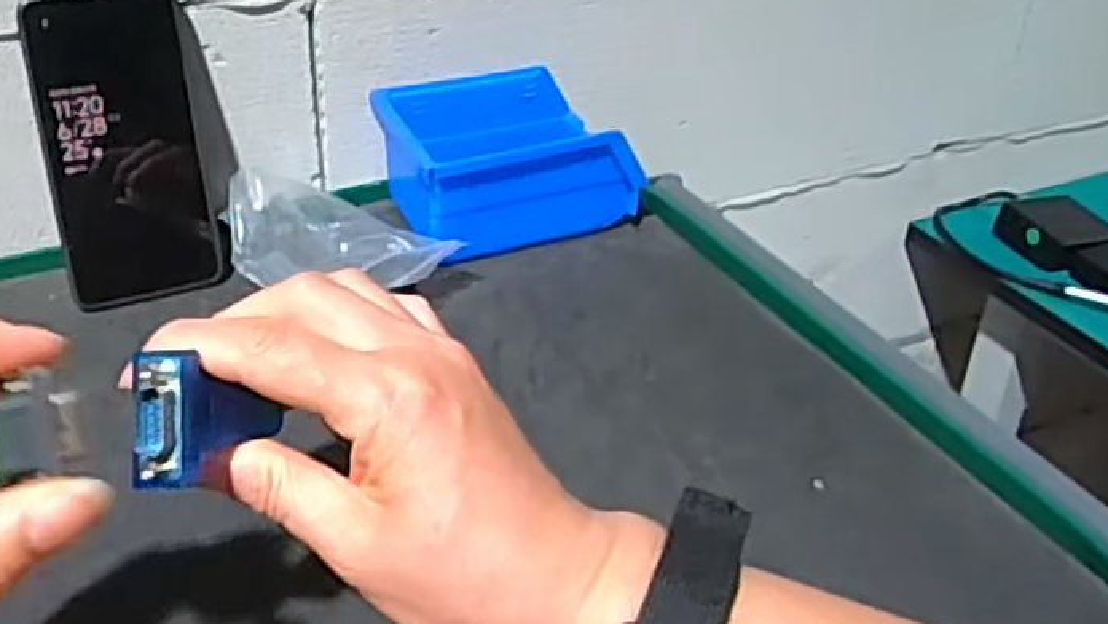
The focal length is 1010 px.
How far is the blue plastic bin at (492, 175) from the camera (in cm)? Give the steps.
Endpoints: (390, 198), (631, 145)
Physical size ≈ 14.8 cm
Size in the image = √((631 − 390)² + (198 − 145)²) = 247 px
Depth = focal length × physical size / size in the image = 1010 × 14.8 / 247 = 60.5 cm
